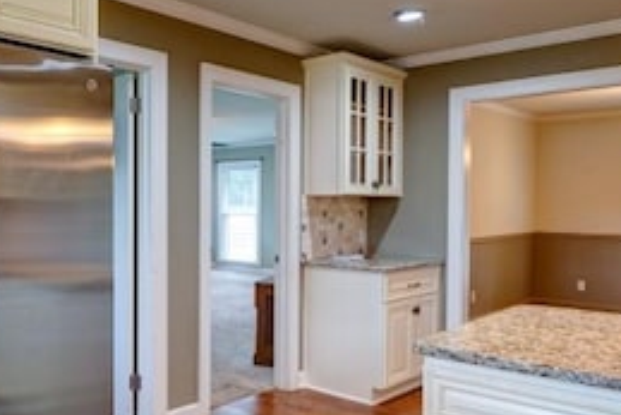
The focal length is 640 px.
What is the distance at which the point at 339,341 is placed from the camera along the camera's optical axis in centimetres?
436

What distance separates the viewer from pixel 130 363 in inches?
134

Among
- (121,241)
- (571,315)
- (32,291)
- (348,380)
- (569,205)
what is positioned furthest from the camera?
(569,205)

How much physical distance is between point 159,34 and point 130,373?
1863mm

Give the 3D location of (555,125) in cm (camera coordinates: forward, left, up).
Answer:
(799, -270, 94)

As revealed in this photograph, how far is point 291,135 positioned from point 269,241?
5120mm

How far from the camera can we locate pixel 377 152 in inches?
184

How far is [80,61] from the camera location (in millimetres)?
2038

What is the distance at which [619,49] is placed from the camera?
4.17 m

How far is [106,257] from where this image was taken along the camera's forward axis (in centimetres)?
204

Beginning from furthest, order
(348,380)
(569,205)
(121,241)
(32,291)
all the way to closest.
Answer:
(569,205) → (348,380) → (121,241) → (32,291)

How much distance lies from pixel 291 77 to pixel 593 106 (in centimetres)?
416

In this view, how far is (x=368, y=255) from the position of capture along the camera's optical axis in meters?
5.11

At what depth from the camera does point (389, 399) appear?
4371 mm

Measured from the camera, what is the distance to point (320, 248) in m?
4.66

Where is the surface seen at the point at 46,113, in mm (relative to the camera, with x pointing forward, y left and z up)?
(1837, 815, 287)

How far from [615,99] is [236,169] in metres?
4.93

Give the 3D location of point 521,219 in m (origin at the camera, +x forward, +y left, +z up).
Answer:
(7.83, -2.29, -0.13)

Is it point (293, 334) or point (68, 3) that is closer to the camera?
point (68, 3)

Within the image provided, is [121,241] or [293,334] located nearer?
[121,241]

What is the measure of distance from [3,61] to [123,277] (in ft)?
6.02

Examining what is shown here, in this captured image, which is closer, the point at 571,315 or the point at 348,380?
the point at 571,315

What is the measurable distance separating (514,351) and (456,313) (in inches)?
110
